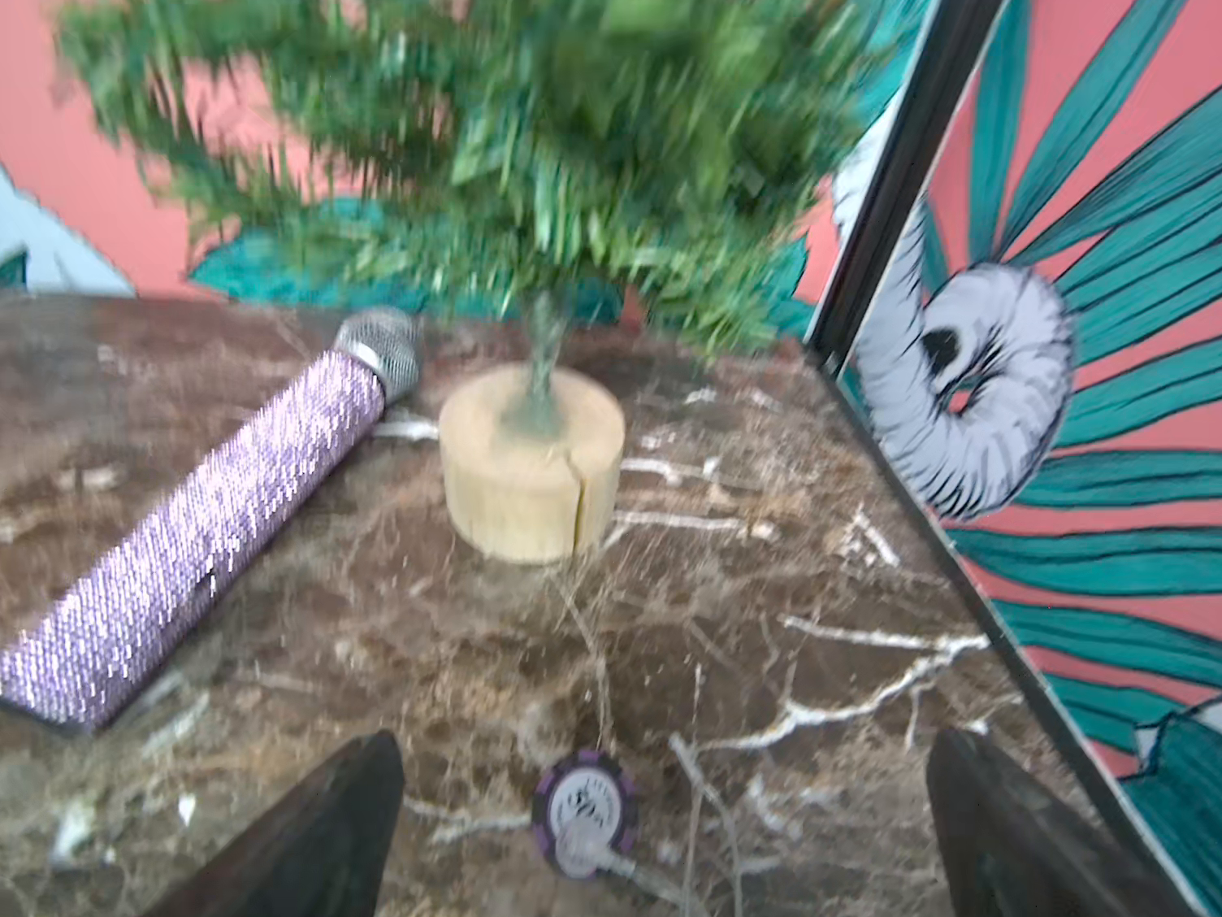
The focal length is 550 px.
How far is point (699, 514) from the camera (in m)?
0.329
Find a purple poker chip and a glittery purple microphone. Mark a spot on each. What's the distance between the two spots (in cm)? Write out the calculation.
Purple poker chip: at (583, 806), depth ≈ 20.8 cm
Glittery purple microphone: at (195, 526), depth ≈ 22.6 cm
Gap in the image plane ≈ 19.0 cm
Depth gap = 22.6 − 20.8 = 1.8 cm
Total distance = √(gap in the image plane² + depth gap²) = √(19.0² + 1.8²) = 19.1 cm
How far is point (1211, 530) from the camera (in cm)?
25.9
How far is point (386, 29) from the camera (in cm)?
13.9
